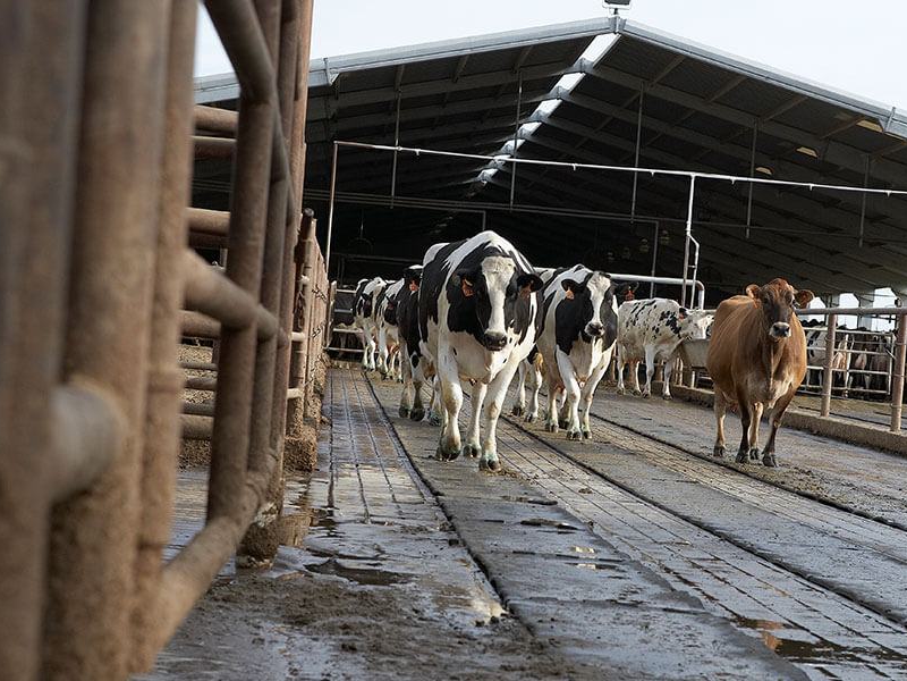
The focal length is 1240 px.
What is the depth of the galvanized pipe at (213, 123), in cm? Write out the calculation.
Edge pixels: (194, 117), (238, 125)
Actual size ≈ 13.0 cm
Size in pixels = sqrt((238 - 194)^2 + (125 - 117)^2) = 45 px
Depth = focal length * actual size / size in pixels = 1240 * 13.0 / 45 = 358.2 cm
